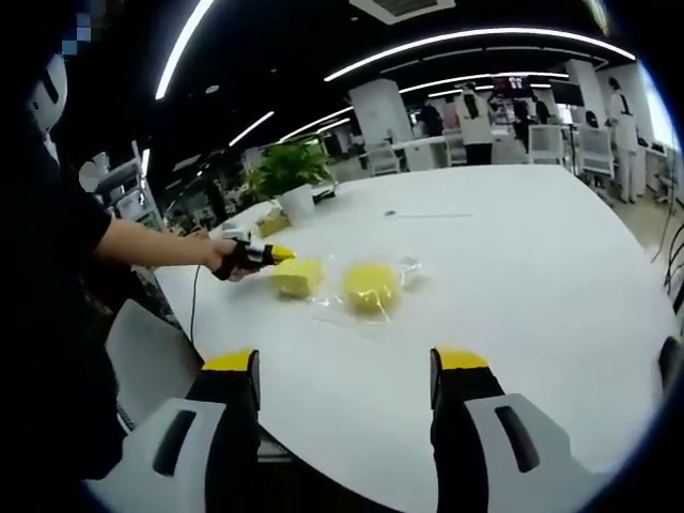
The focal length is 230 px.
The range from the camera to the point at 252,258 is 18.5 in.
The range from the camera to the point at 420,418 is 6.4 in.
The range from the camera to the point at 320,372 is 9.9 in.
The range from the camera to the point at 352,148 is 203.8 in.
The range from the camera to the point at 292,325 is 13.8 in.
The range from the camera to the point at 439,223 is 19.5 in.
